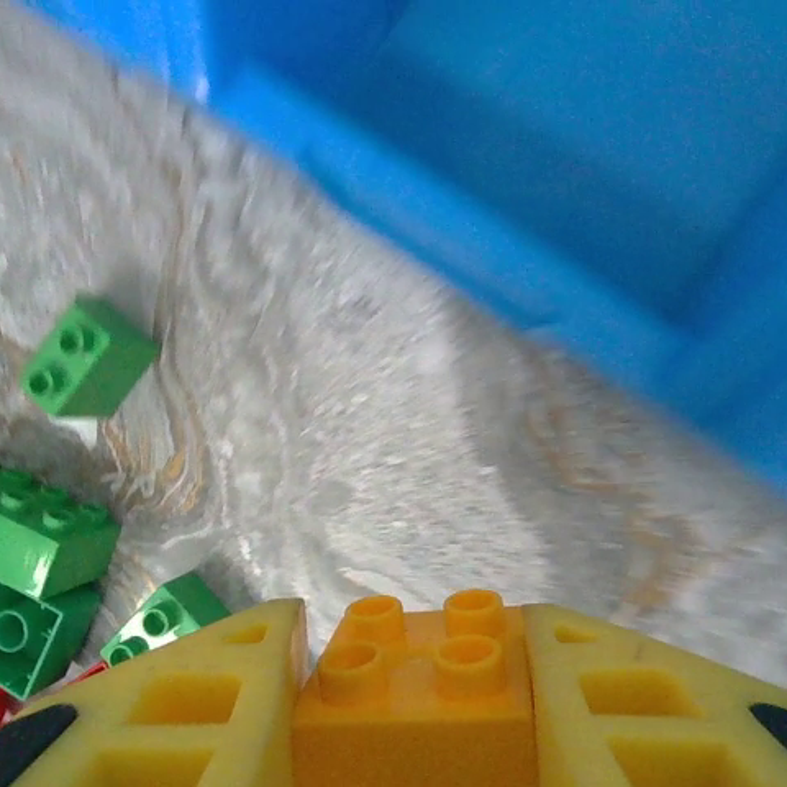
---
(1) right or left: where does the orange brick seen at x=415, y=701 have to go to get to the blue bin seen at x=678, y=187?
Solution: right
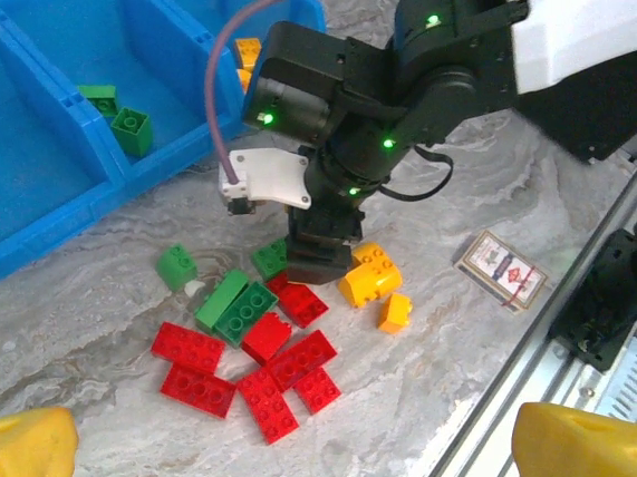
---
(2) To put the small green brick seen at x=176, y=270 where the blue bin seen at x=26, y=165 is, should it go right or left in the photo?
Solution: left
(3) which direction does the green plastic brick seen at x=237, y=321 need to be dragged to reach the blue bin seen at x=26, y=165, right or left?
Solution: left
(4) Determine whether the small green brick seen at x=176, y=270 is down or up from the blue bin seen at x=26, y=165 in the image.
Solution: down
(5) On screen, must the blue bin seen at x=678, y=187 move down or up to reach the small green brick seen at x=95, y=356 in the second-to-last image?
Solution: down
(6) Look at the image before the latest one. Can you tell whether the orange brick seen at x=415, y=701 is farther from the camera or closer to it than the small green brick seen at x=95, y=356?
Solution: closer
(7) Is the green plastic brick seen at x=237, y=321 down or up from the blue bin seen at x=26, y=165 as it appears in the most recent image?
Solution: down
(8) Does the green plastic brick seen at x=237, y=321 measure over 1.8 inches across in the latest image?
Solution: nope
